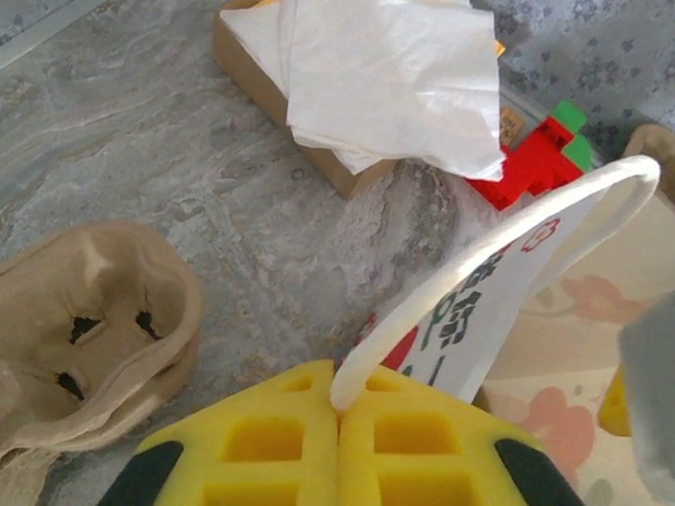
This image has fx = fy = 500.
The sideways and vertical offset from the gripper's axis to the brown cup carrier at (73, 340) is 142 mm left and 112 mm down.
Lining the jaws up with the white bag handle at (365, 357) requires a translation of 4 mm right and 21 mm up.
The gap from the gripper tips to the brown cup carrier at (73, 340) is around 229 mm.
